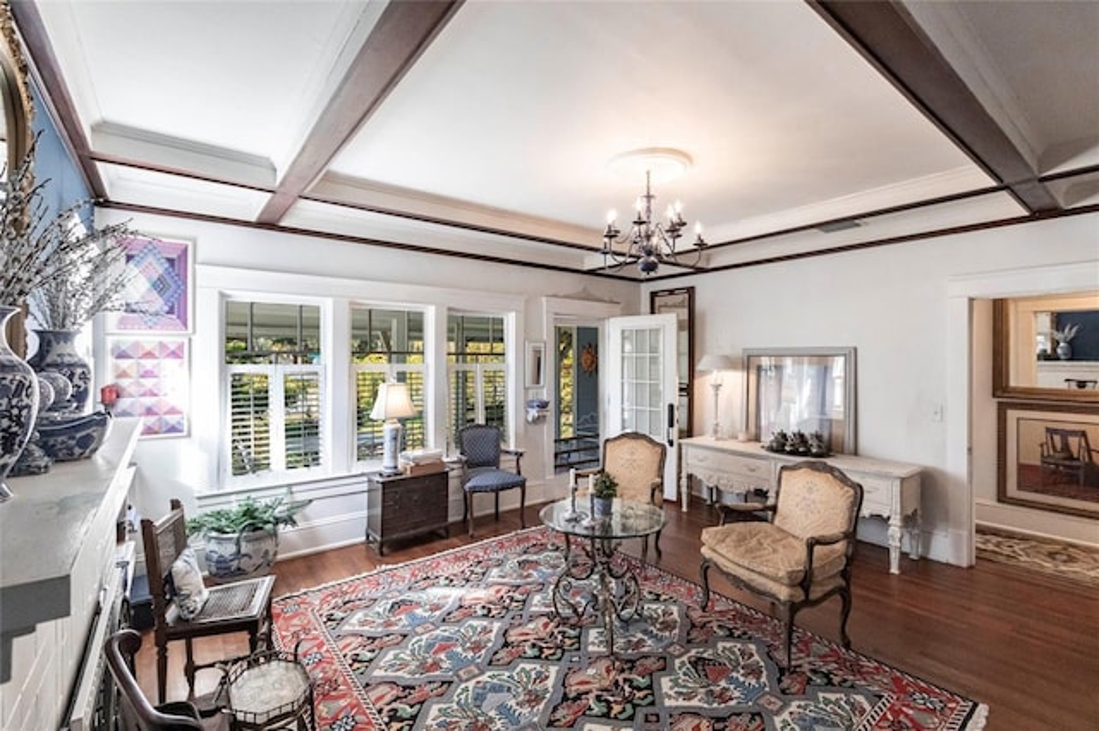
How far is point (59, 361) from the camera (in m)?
1.424
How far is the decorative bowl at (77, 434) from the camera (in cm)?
134.7
